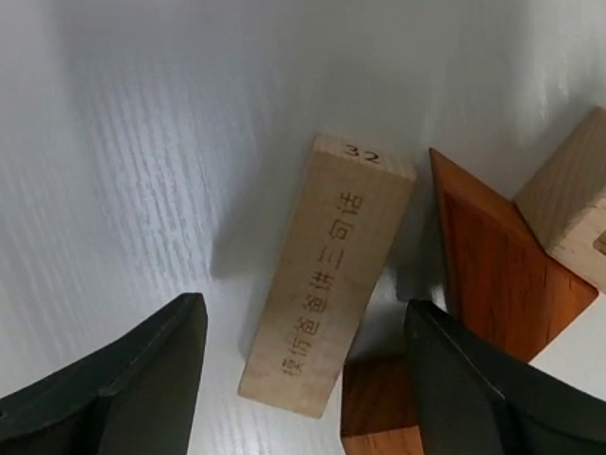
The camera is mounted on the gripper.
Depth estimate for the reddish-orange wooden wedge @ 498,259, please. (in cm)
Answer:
11.7 centimeters
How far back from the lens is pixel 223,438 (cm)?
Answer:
17.7 centimeters
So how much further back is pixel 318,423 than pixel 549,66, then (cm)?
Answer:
4.7 centimeters
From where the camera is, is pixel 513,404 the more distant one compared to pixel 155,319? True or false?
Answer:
false
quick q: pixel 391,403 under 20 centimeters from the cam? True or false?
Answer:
true
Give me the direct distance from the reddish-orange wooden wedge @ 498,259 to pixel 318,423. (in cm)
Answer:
8.3 centimeters
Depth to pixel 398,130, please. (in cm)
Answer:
13.4 centimeters
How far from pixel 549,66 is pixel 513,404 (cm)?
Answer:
8.0 centimeters
